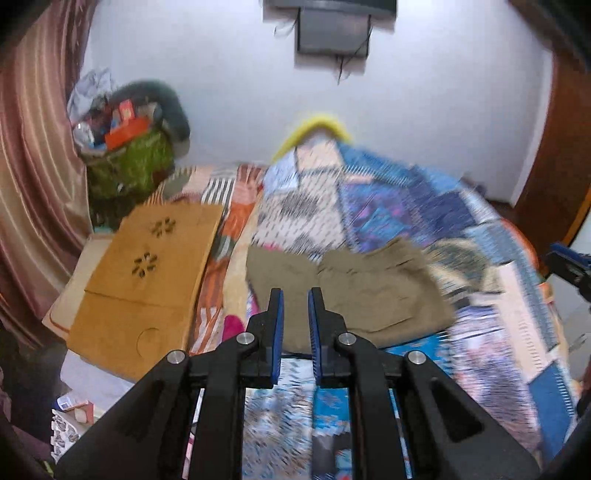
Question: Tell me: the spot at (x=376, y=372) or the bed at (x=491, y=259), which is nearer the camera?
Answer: The spot at (x=376, y=372) is closest.

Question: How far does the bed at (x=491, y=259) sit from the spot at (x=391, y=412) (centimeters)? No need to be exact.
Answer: Just about 56 centimeters.

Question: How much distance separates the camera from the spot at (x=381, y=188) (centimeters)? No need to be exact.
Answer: It's 58 centimeters away.

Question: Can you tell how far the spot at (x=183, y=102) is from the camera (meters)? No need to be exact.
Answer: 1.12 meters or so.

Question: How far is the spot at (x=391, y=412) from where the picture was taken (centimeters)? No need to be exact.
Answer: The camera is 4 centimeters from the spot at (x=391, y=412).

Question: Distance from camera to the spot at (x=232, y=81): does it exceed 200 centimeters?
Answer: No

